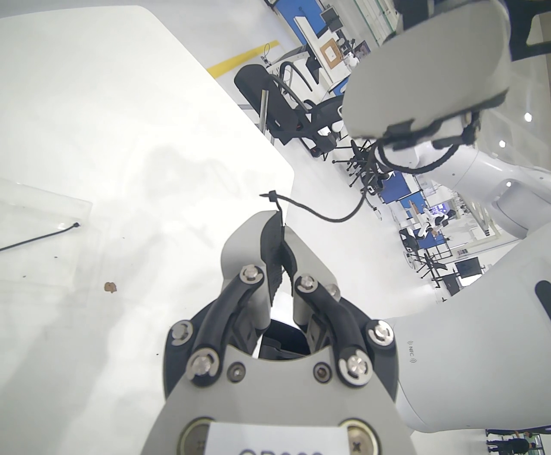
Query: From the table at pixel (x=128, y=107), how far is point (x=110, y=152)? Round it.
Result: 0.10 metres.
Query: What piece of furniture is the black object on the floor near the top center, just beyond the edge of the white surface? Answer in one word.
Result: Chair
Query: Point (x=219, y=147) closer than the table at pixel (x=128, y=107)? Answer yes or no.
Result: No.
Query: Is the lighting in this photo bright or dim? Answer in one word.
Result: Bright
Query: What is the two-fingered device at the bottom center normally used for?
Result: It is a robot gripper, used for grasping and holding objects.
